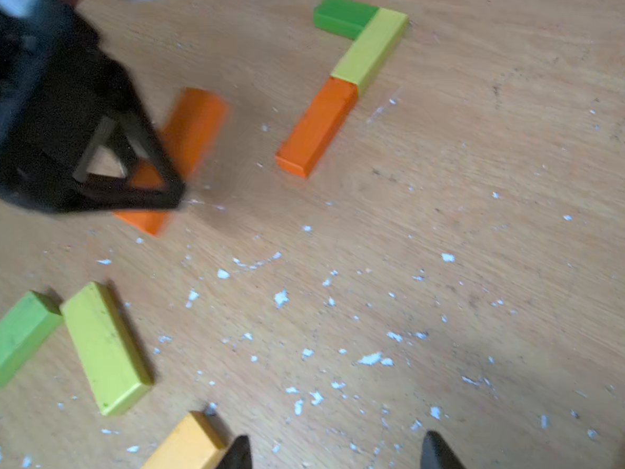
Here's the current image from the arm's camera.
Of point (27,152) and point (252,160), point (27,152) is higher.
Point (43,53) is 16 cm above the tabletop.
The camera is 23 cm above the tabletop.
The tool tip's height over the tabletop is 12 cm.
